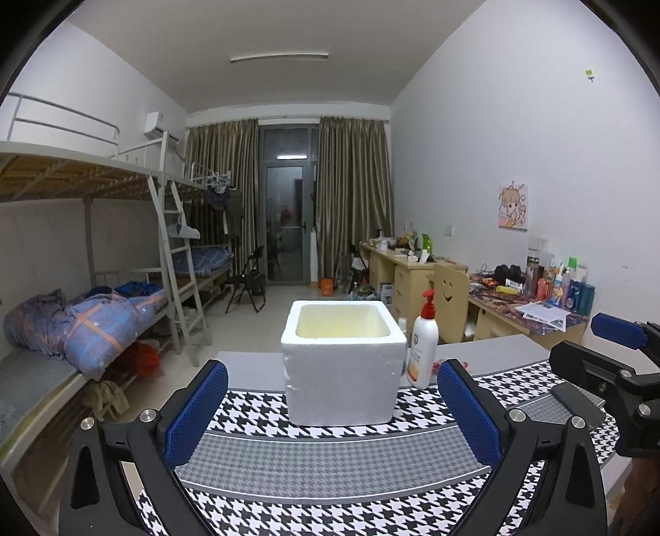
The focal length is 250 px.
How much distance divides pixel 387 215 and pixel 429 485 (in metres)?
3.889

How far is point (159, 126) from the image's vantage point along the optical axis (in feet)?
7.125

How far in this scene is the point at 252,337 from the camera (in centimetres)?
227.0

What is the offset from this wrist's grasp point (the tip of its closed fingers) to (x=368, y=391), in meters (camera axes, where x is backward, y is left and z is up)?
(-0.219, -0.053, -0.119)

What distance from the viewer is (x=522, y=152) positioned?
112.6 cm

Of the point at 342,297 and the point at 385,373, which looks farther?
the point at 342,297

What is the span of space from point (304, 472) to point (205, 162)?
4262 millimetres

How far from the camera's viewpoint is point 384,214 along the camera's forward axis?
12.447 feet

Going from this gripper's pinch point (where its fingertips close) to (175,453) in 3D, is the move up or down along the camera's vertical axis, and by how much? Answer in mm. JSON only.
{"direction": "down", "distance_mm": 18}

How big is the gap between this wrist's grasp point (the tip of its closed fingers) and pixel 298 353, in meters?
0.210

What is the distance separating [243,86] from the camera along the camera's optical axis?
103.67 inches

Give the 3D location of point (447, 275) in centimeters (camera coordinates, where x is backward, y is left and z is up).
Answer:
(-126.8, -62.1, 6.1)

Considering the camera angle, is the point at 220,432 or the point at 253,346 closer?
the point at 220,432

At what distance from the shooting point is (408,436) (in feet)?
1.116

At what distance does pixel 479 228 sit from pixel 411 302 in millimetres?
836

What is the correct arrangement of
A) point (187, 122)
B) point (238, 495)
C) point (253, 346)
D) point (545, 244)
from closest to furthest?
point (238, 495) → point (545, 244) → point (253, 346) → point (187, 122)

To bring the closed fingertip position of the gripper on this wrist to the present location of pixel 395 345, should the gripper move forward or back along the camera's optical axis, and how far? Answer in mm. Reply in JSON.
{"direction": "forward", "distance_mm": 200}

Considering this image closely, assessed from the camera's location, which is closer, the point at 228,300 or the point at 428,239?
the point at 428,239

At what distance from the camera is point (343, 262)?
11.756 ft

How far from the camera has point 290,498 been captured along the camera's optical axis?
23.2 centimetres

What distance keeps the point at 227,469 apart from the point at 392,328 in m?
0.322

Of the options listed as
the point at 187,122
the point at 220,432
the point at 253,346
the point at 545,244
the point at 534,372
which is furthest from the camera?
the point at 187,122

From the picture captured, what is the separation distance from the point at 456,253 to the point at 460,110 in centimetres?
137.8

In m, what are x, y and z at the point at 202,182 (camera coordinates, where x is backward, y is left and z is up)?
(-2.755, 1.657, 1.340)

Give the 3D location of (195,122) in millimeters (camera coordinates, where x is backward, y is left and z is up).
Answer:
(-3124, 2273, 2741)

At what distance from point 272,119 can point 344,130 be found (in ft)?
3.849

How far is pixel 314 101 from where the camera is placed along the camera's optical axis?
10.837 feet
